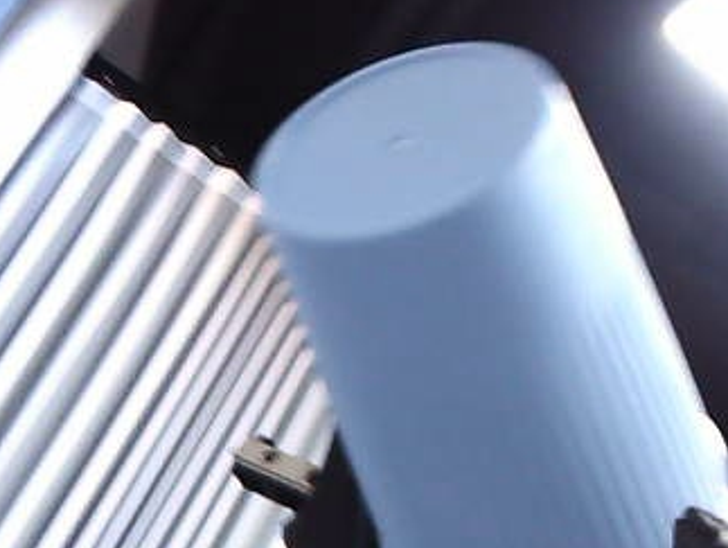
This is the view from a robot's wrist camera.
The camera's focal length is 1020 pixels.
Tell me the distance from the camera to the spot at (388, 519). Report lengths in centimeters. -> That's 24.9 cm.
Give the depth of the spot at (562, 497) relative to the camera. Report lengths in centimeters. -> It's about 22.0 cm away.
What's the depth to the spot at (427, 321)? Report lengths in centimeters. -> The camera is 21.2 cm from the spot at (427, 321).
Tell me how far into the scene the spot at (485, 402) sits, measured from the camera. Report lengths in centimeters. -> 21.6 cm from the camera.
Who's closer to the camera, the spot at (336, 533) or the spot at (544, 508)? -> The spot at (544, 508) is closer to the camera.
From where this photo was taken, how far away is the spot at (562, 242)? Report lengths in centimeters. -> Around 21.2 cm.
